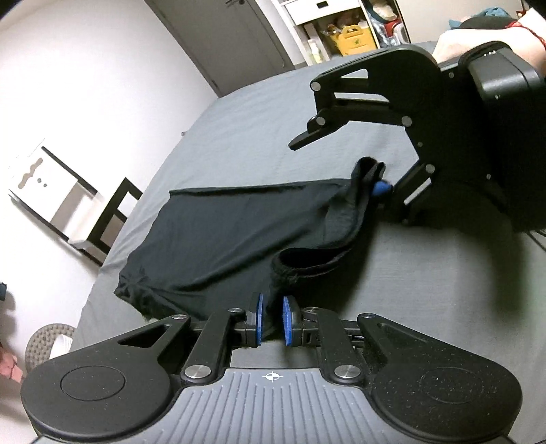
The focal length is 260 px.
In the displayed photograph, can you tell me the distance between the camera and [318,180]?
0.267m

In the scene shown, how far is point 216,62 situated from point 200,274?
2.790 meters

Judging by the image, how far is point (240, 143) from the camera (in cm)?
43.0

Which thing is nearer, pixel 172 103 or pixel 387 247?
pixel 387 247

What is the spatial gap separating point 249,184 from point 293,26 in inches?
84.41

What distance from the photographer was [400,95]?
0.122 m

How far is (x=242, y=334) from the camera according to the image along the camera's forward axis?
9.4 centimetres

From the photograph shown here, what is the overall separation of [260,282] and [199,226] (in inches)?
5.66

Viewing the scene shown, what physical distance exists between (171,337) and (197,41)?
294.1 centimetres

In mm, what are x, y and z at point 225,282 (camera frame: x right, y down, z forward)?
(-42, 40, 224)

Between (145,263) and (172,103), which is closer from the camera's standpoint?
(145,263)

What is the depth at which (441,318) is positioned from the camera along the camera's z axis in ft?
0.456

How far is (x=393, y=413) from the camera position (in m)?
0.044

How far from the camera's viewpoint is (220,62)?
2.215 m

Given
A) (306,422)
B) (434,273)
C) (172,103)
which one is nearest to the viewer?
(306,422)

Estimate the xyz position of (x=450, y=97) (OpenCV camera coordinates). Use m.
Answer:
(0.103, -0.081, 0.104)

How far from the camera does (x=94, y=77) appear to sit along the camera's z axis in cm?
119.5

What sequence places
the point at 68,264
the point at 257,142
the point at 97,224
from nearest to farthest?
the point at 257,142 → the point at 97,224 → the point at 68,264

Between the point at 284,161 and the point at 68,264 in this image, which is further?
the point at 68,264

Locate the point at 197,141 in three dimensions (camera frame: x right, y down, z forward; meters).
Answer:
(-0.177, -0.228, 0.561)

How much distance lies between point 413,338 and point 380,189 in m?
0.151

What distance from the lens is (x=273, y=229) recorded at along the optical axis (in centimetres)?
25.1

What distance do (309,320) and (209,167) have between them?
1.276 ft
